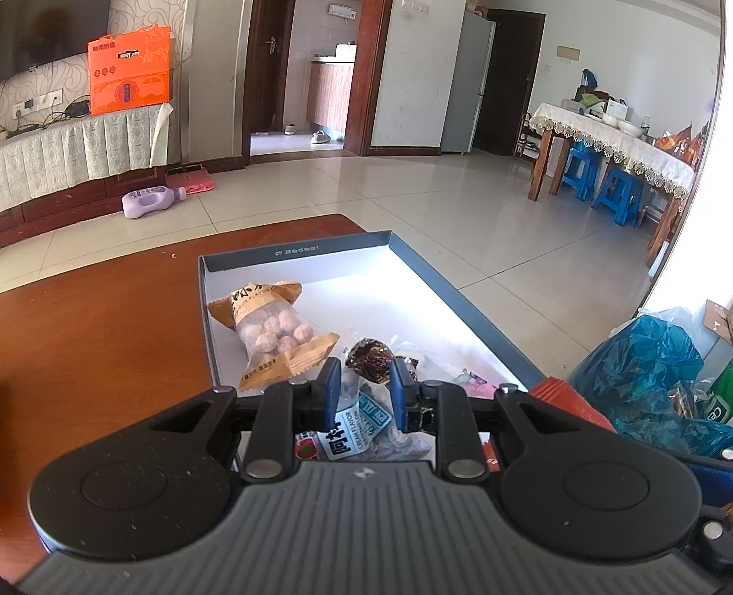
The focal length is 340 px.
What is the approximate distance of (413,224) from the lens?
1.612m

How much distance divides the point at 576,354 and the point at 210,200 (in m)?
1.716

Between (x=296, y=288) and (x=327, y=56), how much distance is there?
148.76 inches

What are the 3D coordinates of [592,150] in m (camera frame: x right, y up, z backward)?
(2.266, 1.367, -2.711)

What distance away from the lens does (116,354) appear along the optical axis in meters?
0.195

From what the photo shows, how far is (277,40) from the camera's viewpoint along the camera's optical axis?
106.90 inches

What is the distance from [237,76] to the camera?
5.439 feet

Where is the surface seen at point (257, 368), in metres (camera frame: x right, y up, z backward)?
(-0.058, -0.044, -0.171)

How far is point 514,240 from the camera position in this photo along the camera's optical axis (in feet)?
5.399

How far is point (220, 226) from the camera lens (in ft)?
4.419

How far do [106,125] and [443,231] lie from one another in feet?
5.513

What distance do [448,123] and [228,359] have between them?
3.333 m

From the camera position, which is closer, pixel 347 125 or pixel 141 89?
pixel 141 89

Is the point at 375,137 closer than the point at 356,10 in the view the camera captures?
Yes

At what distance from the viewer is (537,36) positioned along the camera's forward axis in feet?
10.235

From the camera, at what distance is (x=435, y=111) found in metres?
2.788

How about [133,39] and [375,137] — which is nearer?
[133,39]

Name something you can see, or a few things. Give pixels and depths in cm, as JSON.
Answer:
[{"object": "dark foil candy", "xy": [369, 360], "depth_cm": 15.5}, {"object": "blue-and-white cream wafer sachet", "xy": [355, 433], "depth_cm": 15.0}, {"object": "tray", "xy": [293, 251], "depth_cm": 27.0}]
